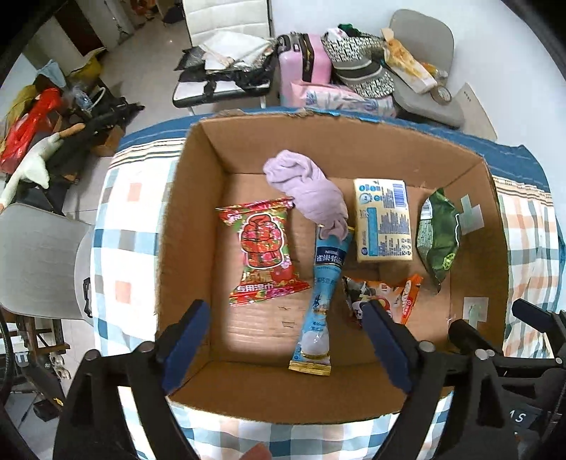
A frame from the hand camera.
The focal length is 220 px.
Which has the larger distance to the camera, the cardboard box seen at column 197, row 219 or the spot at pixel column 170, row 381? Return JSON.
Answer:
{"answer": "cardboard box seen at column 197, row 219"}
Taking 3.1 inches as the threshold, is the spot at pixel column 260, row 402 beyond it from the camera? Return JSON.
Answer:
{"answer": true}
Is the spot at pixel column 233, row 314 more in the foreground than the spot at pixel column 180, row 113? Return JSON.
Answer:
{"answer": true}
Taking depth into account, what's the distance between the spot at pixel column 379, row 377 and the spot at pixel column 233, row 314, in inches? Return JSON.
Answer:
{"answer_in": 7.0}
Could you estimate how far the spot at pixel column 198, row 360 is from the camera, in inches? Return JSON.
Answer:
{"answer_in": 7.5}
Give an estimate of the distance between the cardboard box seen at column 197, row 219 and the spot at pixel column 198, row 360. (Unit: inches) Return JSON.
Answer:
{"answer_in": 5.8}
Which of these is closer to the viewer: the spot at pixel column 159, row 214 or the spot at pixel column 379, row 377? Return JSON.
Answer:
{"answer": "spot at pixel column 379, row 377"}
